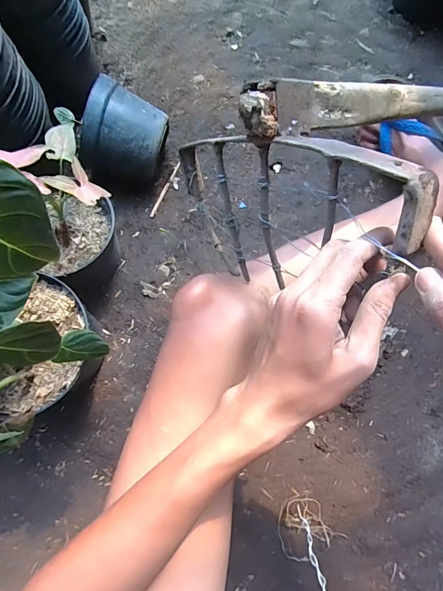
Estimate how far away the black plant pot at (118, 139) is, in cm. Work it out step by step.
Opposite edges: (104, 74), (104, 185)
Physical span ≈ 17.8 cm
Span in pixels = 185 - 74 = 111 px
Focal length ≈ 360 px
Distance = focal length · physical span / span in pixels = 360 · 17.8 / 111 = 57.7 cm
